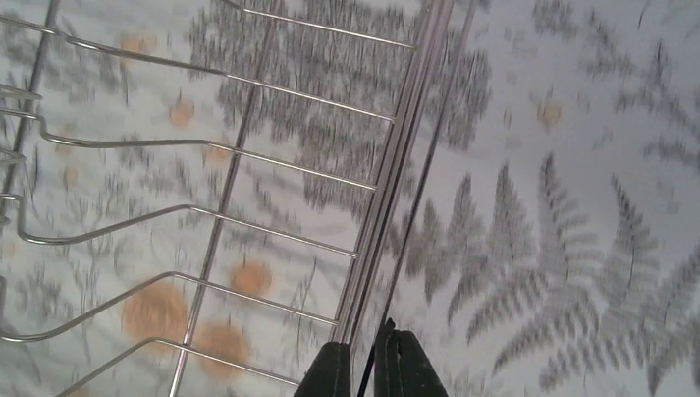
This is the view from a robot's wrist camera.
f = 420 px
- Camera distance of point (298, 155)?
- about 209 mm
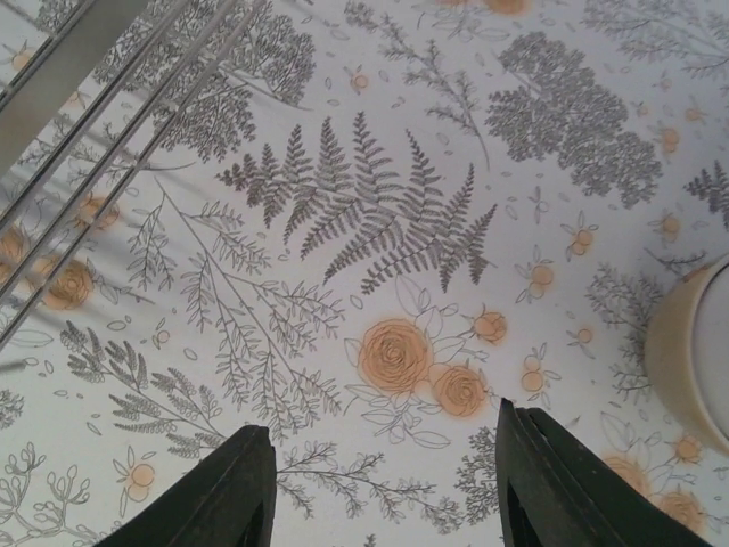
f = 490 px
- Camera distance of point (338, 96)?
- about 285 mm
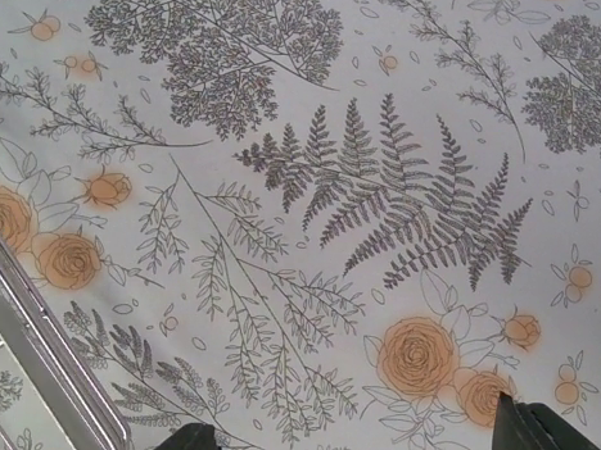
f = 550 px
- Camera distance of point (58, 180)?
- about 280 mm
